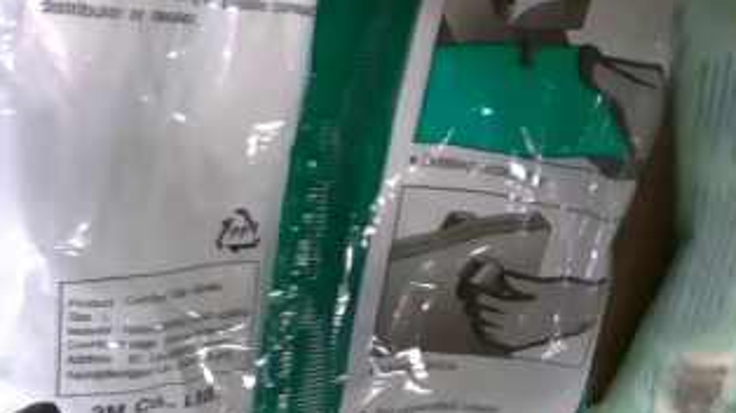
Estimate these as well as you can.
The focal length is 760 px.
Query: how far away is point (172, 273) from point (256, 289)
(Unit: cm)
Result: Around 1.6cm
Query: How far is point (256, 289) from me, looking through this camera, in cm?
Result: Around 14.2cm
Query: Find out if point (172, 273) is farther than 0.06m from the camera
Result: Yes
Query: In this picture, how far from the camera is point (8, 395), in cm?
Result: Around 13.0cm
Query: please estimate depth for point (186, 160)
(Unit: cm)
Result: Around 12.7cm
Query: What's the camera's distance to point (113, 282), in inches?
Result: Around 5.1in
